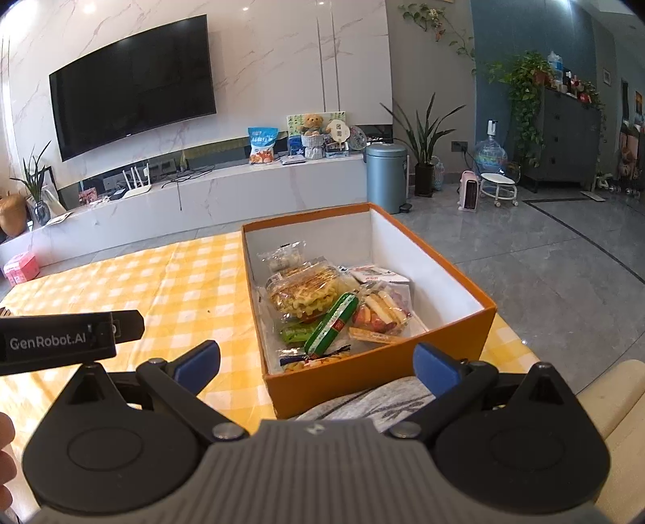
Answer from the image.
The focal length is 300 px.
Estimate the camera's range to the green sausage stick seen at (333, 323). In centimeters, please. Roughly 32.2 cm.
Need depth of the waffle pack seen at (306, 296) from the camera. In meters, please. Close to 0.344 m.
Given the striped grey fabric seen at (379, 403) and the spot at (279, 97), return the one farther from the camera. The farther one is the spot at (279, 97).
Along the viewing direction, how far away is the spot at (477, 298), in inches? Roughly 10.7 in from the viewpoint.
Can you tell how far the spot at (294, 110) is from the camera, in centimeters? 172.1 cm.
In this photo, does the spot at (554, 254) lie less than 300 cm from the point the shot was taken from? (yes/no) yes
